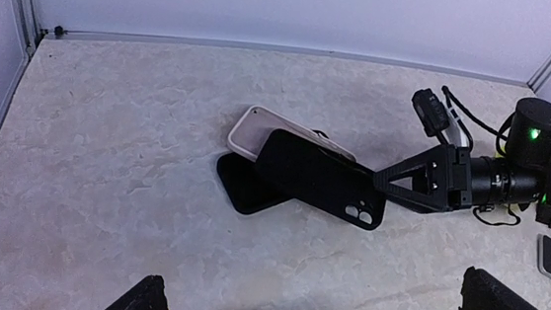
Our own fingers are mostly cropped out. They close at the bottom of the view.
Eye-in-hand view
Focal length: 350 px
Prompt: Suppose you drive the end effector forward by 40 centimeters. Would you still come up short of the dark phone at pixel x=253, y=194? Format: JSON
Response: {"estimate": false}

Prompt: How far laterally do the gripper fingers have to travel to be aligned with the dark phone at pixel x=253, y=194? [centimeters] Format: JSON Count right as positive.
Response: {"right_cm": -6.2}

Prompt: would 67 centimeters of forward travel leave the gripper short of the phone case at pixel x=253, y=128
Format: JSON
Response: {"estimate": false}

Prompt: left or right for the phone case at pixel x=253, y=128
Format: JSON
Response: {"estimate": "left"}

